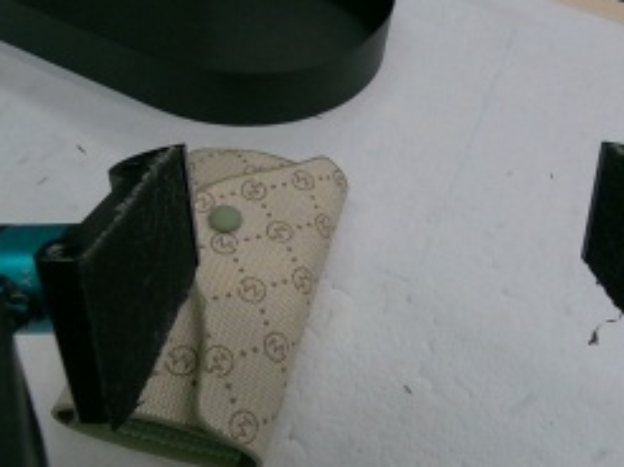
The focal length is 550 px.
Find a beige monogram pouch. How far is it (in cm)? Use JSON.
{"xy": [267, 199], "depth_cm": 18.7}
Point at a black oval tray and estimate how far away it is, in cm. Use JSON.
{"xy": [211, 6], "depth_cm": 30.8}
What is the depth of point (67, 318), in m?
0.072
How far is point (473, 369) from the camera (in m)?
0.188
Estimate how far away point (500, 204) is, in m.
0.240
